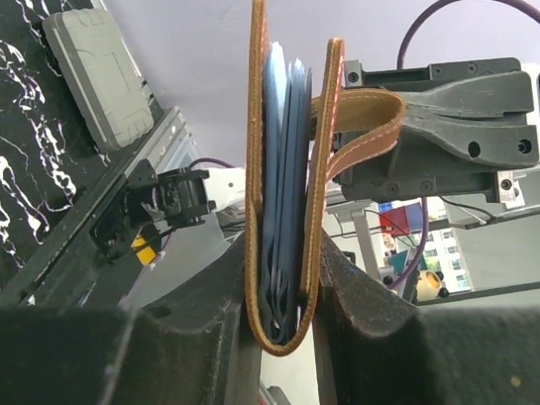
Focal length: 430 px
> If I'm looking through this camera, how far away is the wallet at (368, 111) in mm? Leave out the unit.
138
> Does the wallet at (368, 111) appear on the left or right relative to the tool tip?
right
